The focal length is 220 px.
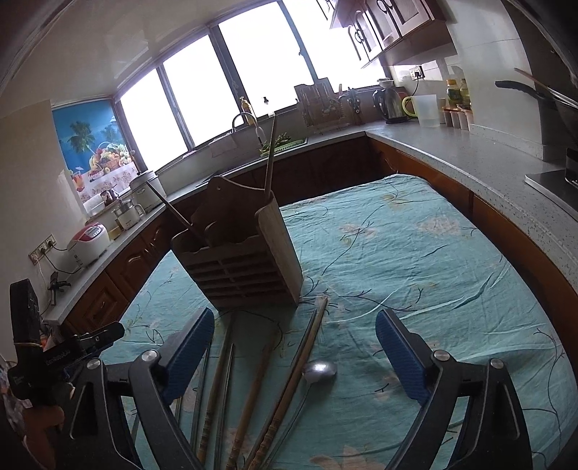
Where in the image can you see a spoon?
(319, 370)

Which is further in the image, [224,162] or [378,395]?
[224,162]

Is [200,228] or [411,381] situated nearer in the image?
[411,381]

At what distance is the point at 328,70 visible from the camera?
4.359 ft

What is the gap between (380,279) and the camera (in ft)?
0.863

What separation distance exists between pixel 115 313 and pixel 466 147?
5.012ft

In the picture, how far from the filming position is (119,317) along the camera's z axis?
2.709 feet

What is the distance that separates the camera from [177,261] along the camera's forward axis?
54.1 cm

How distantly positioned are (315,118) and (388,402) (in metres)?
1.540

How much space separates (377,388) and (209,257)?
0.230m

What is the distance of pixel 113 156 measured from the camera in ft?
4.755

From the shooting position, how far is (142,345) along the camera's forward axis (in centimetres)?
30.0

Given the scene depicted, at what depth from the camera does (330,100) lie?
1.241m

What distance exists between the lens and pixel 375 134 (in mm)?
852

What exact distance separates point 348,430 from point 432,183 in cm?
56.7

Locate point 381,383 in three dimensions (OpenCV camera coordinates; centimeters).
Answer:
(7.8, 12.1, 15.9)

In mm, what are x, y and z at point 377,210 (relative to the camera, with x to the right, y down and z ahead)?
(161, -71, 402)

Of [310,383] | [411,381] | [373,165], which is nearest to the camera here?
[411,381]
